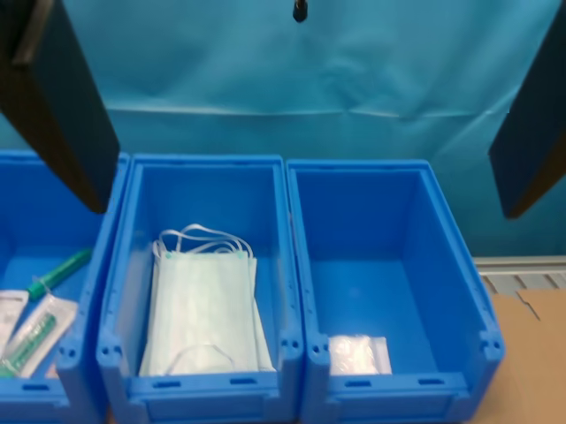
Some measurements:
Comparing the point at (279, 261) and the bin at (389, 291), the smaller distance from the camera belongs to the point at (279, 261).
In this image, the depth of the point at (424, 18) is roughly 63.9 centimeters.
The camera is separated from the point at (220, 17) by 61.6 centimeters.
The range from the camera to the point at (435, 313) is 52.7 centimeters.
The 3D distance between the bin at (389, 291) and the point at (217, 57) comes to 33.5 centimeters.
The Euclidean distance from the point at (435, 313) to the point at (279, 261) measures 16.2 centimeters.
